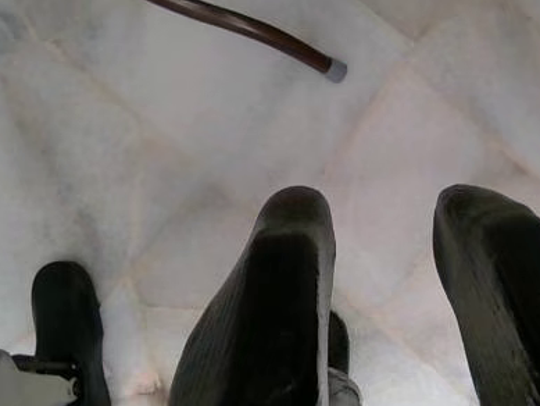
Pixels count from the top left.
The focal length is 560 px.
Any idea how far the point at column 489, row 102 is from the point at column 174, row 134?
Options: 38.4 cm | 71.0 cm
38.4 cm
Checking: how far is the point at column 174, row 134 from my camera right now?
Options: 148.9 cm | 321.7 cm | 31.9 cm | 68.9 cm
68.9 cm
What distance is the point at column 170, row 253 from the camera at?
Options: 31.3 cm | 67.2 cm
67.2 cm
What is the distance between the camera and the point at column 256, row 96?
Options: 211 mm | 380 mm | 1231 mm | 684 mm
684 mm
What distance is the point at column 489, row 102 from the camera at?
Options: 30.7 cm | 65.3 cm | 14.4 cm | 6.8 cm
65.3 cm
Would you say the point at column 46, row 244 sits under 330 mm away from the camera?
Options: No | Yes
No
